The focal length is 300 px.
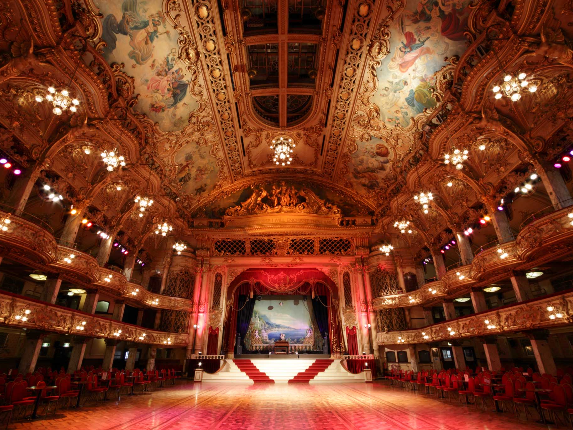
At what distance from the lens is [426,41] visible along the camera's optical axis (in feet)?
37.7

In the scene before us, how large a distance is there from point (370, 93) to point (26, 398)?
16.0m

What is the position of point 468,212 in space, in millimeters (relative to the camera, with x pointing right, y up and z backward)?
(8929, 137, -14702)

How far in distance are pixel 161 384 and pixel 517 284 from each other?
16.1 m

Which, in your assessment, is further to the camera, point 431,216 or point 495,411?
point 431,216

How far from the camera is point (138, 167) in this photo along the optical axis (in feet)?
48.7

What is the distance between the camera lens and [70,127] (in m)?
11.5

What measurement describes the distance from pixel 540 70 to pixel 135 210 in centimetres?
1868

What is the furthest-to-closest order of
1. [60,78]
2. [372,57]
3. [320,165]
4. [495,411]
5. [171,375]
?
[320,165] → [171,375] → [372,57] → [60,78] → [495,411]

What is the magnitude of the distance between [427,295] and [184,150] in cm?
1566

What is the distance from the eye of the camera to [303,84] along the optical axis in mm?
15399

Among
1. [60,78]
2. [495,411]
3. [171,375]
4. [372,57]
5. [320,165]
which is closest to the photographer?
[495,411]

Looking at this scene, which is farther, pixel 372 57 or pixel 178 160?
pixel 178 160

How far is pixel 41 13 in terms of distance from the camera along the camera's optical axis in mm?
8549

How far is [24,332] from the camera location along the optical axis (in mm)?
15064

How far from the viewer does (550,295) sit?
9.57 meters

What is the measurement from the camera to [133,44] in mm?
11244

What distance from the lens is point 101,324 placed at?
523 inches

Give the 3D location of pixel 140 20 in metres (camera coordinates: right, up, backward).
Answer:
(-5.23, 6.95, -10.78)

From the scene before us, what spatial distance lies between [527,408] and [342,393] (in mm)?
5919

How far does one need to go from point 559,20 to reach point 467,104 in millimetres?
3394

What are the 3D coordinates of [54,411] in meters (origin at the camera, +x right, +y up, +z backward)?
(-5.99, -5.07, -7.76)
